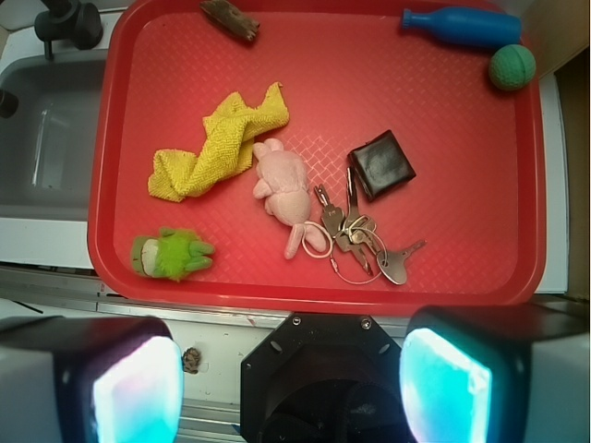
[request] How much distance separates the camera from the point at column 98, row 286? Use centimetres.
[reply] Approx. 29.7 cm
[request] Straight-line distance, the point at column 230, row 309 to the point at column 35, row 286? Use centimetres.
[reply] Approx. 21.3 cm
[request] How far away does the point at column 172, row 115 sit from the point where this was shot? Use centimetres.
[reply] Approx. 29.9 cm
[request] Check whether the distance from the camera to the point at column 56, row 257 is below 40 cm.
[reply] Yes
[request] Is the gap between the camera and the point at column 230, row 309 smaller than 20 cm?
[reply] No
[request] Could you estimate how far the point at column 39, row 55 is from the camera? Use centimetres.
[reply] Approx. 32.1 cm
[request] Quick one: depth of the point at column 68, row 68? Use centimetres.
[reply] Approx. 31.7 cm
